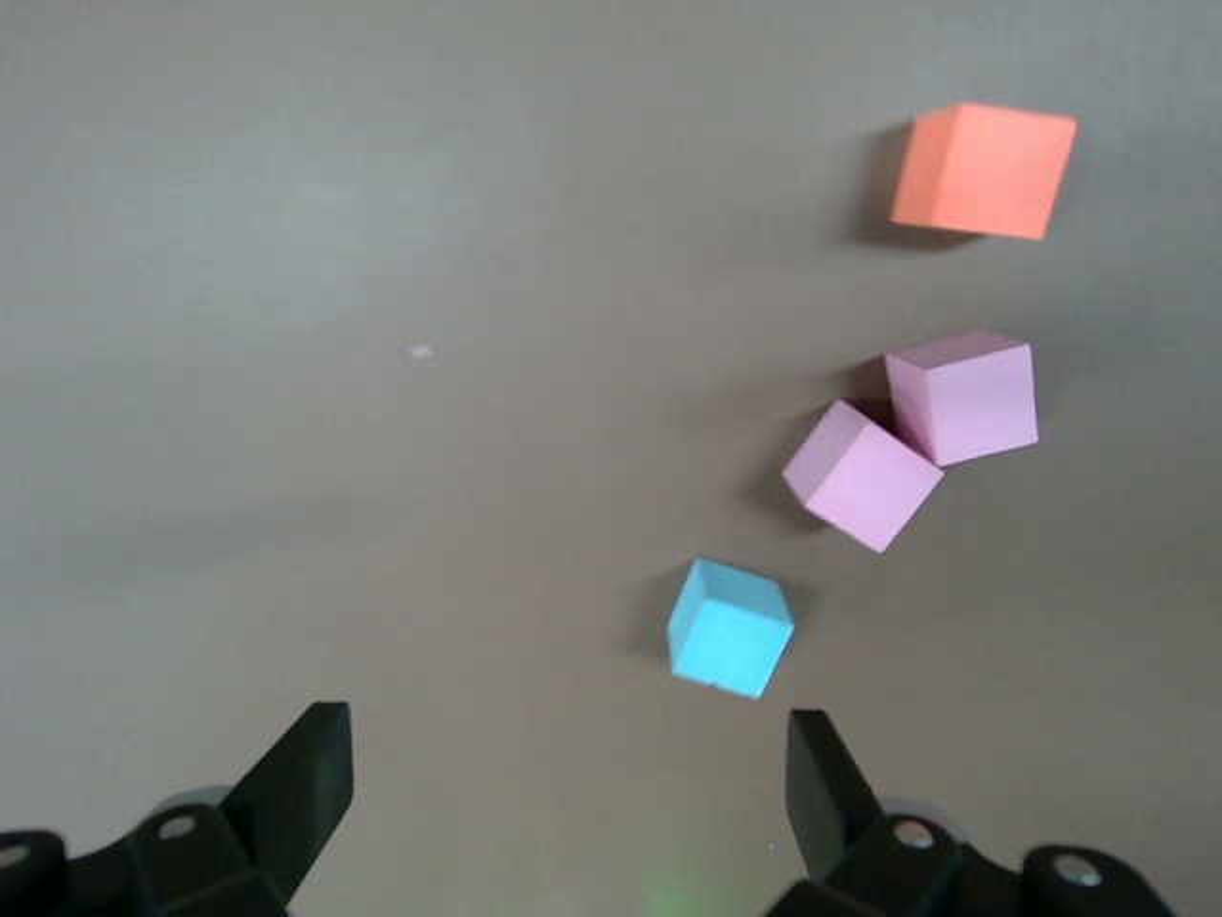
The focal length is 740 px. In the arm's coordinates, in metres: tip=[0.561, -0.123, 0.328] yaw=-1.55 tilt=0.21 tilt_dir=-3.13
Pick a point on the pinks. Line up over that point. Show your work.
Pinks: at (862, 474)
Going straight down, the gripper lands at: (600, 412)
Error right in the image ≈ 0.155 m
Error up in the image ≈ -0.028 m
Image right, in the arm's axes = (cos(yaw), sin(yaw)) = (cos(-1.55), sin(-1.55)) = (0.021, -1.000)
Image up, in the arm's axes = (-sin(yaw), cos(yaw)) = (1.000, 0.021)
Move = error right × image right + error up × image up = 0.155 × (0.021, -1.000) + (-0.028) × (1.000, 0.021) = (-0.025, -0.156) m
New position = tip + move = (0.561, -0.123) + (-0.025, -0.156) = (0.536, -0.279) m
Length of the move = √((-0.025)² + (-0.156)²) = 0.158 m
Lined up to begin with (within 0.02 m)? 0.158 ≥ 0.02, so no
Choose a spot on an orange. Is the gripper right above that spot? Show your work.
Orange: at (982, 170)
Going straight down, the gripper lands at: (600, 412)
Error right in the image ≈ 0.206 m
Error up in the image ≈ 0.140 m
Image right, in the arm's axes = (cos(yaw), sin(yaw)) = (cos(-1.55), sin(-1.55)) = (0.021, -1.000)
Image up, in the arm's axes = (-sin(yaw), cos(yaw)) = (1.000, 0.021)
Move = error right × image right + error up × image up = 0.206 × (0.021, -1.000) + 0.140 × (1.000, 0.021) = (0.144, -0.203) m
New position = tip + move = (0.561, -0.123) + (0.144, -0.203) = (0.705, -0.326) m
Length of the move = √(0.144² + (-0.203)²) = 0.249 m
Lined up (within 0.02 m)? 0.249 ≥ 0.02, so no
